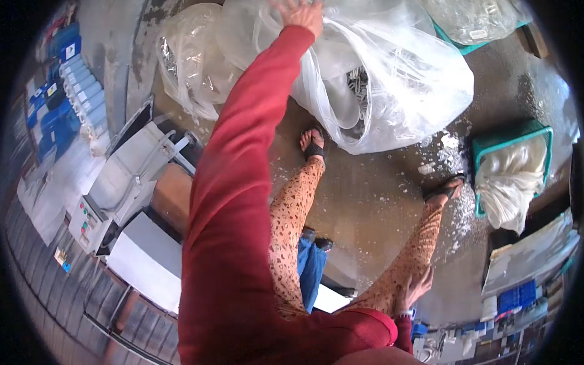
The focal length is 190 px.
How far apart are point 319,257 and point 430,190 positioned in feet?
2.743

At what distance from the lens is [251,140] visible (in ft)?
0.655

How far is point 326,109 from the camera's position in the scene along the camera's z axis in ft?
1.602

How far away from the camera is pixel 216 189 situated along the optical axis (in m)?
0.158

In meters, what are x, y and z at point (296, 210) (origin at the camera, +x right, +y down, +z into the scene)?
(0.012, 0.076, 0.509)

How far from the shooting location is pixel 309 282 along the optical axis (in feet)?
3.442

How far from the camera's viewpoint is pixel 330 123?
0.503 m

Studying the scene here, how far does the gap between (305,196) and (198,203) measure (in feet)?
1.445

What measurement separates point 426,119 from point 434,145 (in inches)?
6.56

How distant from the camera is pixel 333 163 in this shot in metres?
0.819

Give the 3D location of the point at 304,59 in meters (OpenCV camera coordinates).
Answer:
(0.031, -0.304, 0.400)

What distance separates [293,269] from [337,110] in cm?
49.1

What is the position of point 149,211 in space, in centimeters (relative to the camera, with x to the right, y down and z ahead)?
(-101.7, 20.4, 106.9)

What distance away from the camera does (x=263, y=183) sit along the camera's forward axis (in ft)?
0.579

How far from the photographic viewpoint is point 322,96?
0.462 m

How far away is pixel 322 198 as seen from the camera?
1.015 m
